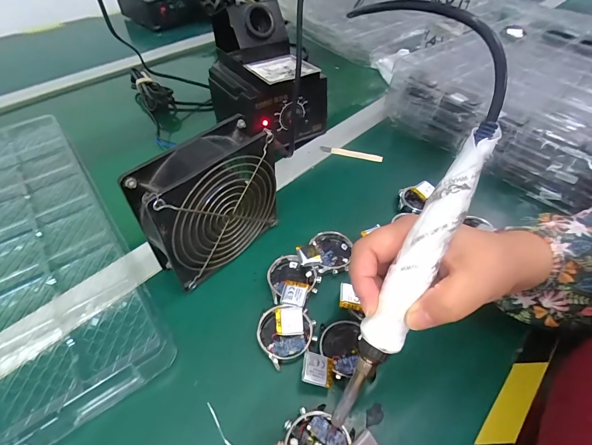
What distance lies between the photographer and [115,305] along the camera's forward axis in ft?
0.942

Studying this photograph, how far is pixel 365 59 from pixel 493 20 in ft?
0.841

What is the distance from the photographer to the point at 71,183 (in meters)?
0.390

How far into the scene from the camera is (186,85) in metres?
0.550

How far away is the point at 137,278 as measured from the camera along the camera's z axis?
0.314 m

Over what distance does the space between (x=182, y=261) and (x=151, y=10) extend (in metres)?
0.766

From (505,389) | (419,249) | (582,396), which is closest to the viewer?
(419,249)

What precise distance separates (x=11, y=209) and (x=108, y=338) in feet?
0.767

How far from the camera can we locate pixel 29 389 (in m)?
0.243

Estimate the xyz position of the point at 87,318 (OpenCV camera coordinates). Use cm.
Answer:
(-18.0, 8.3, 28.2)

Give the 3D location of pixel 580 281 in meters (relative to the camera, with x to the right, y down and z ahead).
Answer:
(0.201, 0.041, 0.232)

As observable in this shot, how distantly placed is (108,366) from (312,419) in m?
0.159

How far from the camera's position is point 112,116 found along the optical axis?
557mm

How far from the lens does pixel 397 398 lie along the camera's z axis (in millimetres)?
253

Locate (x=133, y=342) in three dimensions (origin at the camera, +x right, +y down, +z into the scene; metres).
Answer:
(-0.132, 0.097, 0.266)

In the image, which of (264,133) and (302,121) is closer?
(264,133)

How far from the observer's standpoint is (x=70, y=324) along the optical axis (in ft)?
0.910

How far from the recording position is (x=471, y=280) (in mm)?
182

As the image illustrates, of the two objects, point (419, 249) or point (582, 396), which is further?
point (582, 396)

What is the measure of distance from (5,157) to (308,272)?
0.439 meters

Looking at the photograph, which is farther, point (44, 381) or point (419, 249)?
point (44, 381)

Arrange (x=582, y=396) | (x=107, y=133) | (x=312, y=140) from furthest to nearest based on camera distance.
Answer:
(x=107, y=133), (x=312, y=140), (x=582, y=396)

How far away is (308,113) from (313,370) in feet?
1.086
